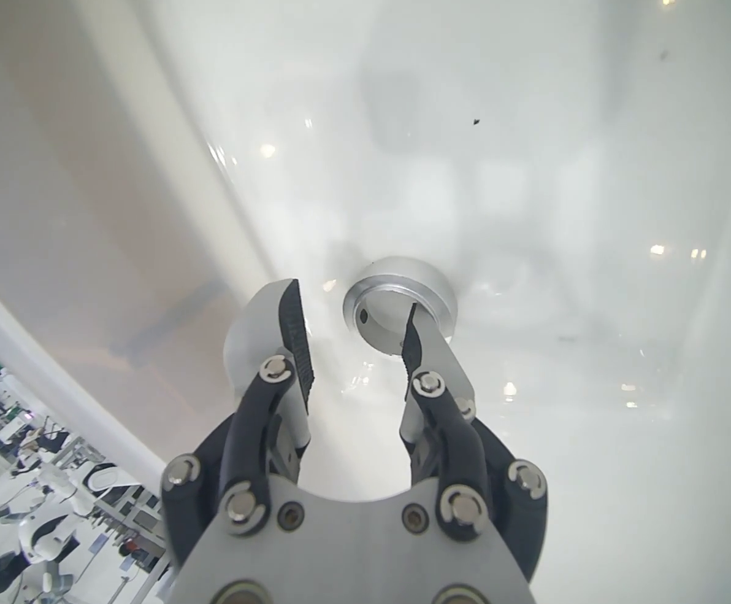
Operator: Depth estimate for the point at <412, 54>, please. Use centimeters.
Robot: 8.6 centimeters or so.
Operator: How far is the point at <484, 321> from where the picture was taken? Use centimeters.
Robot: Somewhere near 12.9 centimeters.
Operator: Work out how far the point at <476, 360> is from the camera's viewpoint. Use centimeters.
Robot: The depth is 14.2 centimeters.
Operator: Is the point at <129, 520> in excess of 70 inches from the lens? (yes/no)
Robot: Yes
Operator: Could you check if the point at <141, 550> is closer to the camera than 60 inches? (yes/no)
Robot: No
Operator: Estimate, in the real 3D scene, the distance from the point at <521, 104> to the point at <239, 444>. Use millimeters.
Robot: Straight line: 118 millimeters.
